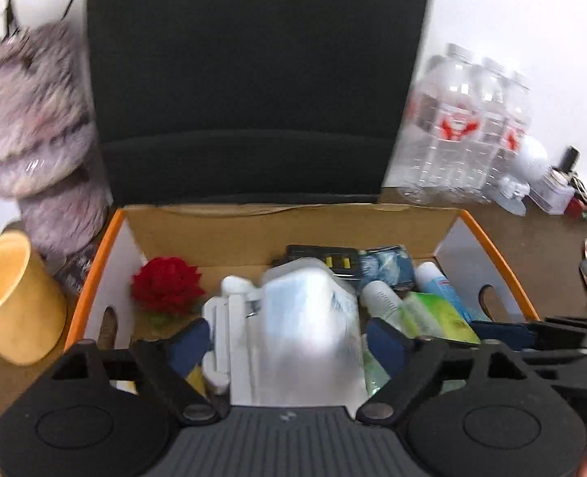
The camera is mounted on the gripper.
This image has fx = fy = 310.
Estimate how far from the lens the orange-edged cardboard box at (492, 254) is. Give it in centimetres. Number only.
23.5
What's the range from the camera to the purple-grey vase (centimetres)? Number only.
18.1
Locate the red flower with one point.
(168, 285)
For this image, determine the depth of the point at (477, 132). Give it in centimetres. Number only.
33.7
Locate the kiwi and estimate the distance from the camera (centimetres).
no kiwi in this image
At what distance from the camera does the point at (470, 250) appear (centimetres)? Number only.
26.5
